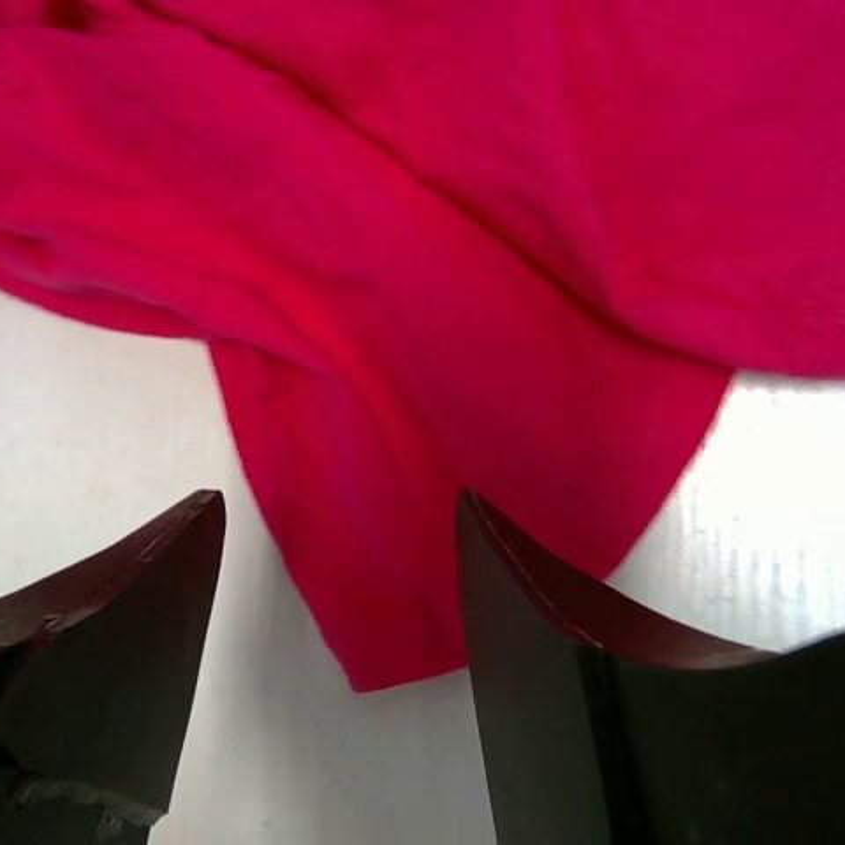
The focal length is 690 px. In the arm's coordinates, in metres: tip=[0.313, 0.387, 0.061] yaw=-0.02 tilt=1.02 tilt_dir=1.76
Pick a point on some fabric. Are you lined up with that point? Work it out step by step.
Fabric: pixel (477, 245)
Spot straight below the gripper: (384, 508)
Gap right in the picture ≈ 0.027 m
Gap up in the picture ≈ 0.065 m
Picture right, in the arm's axes = (cos(yaw), sin(yaw)) = (cos(-0.02), sin(-0.02)) = (1.000, -0.020)
Picture up, in the arm's axes = (-sin(yaw), cos(yaw)) = (0.020, 1.000)
Move = gap right × picture right + gap up × picture up = 0.027 × (1.000, -0.020) + 0.065 × (0.020, 1.000) = (0.028, 0.064) m
New position = tip + move = (0.313, 0.387) + (0.028, 0.064) = (0.341, 0.451) m
Distance to move = √(0.028² + 0.064²) = 0.070 m
Lined up (within 0.02 m)? 0.070 ≥ 0.02, so no
